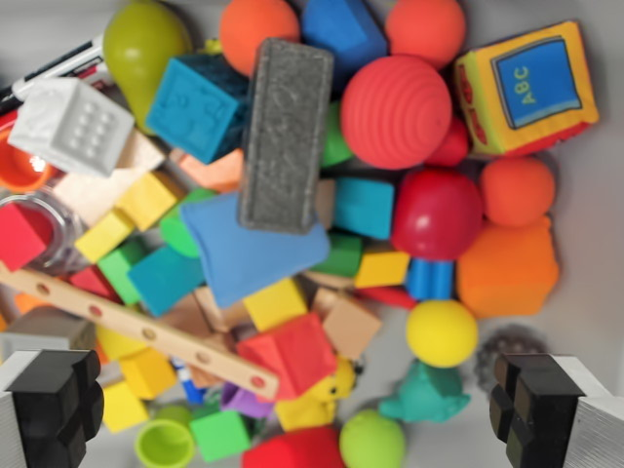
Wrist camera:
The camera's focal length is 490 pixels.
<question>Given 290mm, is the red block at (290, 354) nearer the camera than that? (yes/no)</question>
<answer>no</answer>
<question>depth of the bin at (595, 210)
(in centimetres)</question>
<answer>Looks like 41.9cm.</answer>
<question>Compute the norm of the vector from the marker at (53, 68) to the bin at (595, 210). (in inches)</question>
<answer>My estimate is 18.1in.</answer>
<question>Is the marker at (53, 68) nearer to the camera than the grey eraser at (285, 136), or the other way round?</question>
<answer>The grey eraser is closest.</answer>
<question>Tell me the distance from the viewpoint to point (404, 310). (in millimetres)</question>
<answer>471mm from the camera.</answer>
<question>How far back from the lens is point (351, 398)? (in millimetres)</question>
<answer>Around 495mm.</answer>
